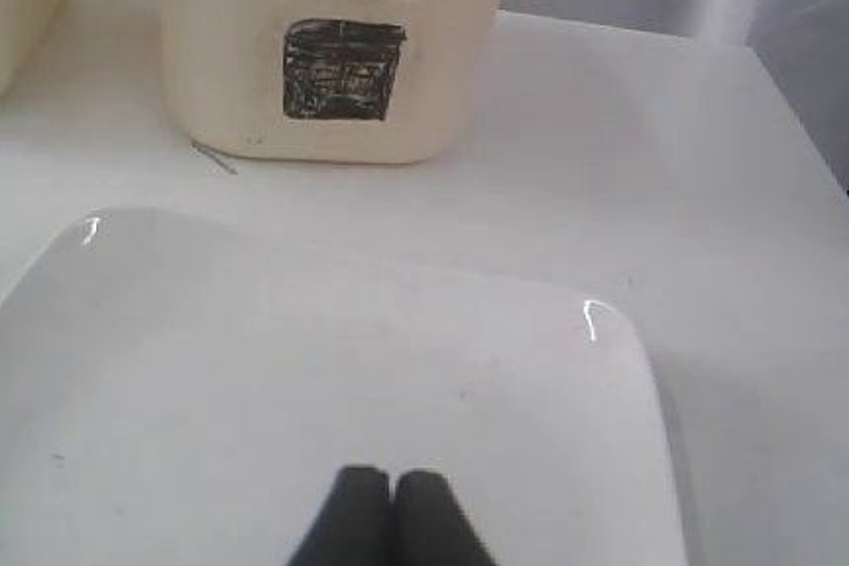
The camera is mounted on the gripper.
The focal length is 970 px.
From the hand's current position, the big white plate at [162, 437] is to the left.
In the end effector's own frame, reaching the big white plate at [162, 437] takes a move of 0.076 m to the left, 0.096 m down and 0.192 m forward.
